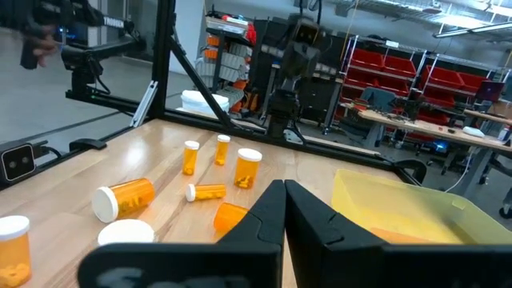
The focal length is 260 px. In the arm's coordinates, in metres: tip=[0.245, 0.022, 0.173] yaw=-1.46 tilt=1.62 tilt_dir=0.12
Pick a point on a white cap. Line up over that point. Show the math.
White cap: at (129, 230)
Spot straight below the gripper: below the picture
Gap right in the picture: about -0.105 m
Gap up in the picture: about 0.098 m
Picture right, in the arm's axes = (cos(yaw), sin(yaw)) = (cos(-1.46), sin(-1.46)) = (0.111, -0.994)
Picture up, in the arm's axes = (-sin(yaw), cos(yaw)) = (0.994, 0.111)
Move = gap right * picture right + gap up * picture up = -0.105 * (0.111, -0.994) + 0.098 * (0.994, 0.111) = (0.086, 0.115) m
New position = tip + move = (0.245, 0.022) + (0.086, 0.115) = (0.331, 0.137) m
Distance to move = sqrt(0.086^2 + 0.115^2) = 0.144 m
Already lined up (within 0.02 m)? 0.144 >= 0.02, so no
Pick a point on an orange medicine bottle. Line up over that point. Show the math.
Orange medicine bottle: at (190, 144)
Spot straight below the gripper: below the picture
Gap right in the picture: about -0.111 m
Gap up in the picture: about 0.352 m
Picture right, in the arm's axes = (cos(yaw), sin(yaw)) = (cos(-1.46), sin(-1.46)) = (0.111, -0.994)
Picture up, in the arm's axes = (-sin(yaw), cos(yaw)) = (0.994, 0.111)
Move = gap right * picture right + gap up * picture up = -0.111 * (0.111, -0.994) + 0.352 * (0.994, 0.111) = (0.338, 0.149) m
New position = tip + move = (0.245, 0.022) + (0.338, 0.149) = (0.583, 0.171) m
Distance to move = sqrt(0.338^2 + 0.149^2) = 0.369 m
Already lined up (within 0.02 m)? 0.369 >= 0.02, so no
